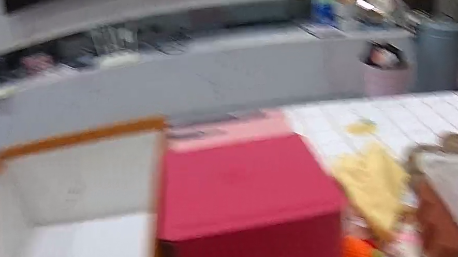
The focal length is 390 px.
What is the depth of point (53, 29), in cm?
167.2
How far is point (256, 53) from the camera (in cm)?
170.7
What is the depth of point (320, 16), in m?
1.872
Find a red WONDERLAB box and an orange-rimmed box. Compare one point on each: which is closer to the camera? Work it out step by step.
Red WONDERLAB box: pixel (249, 220), depth ~ 24.6 cm
Orange-rimmed box: pixel (56, 225), depth ~ 44.4 cm
Comparison: 24.6 < 44.4
Closer: red WONDERLAB box
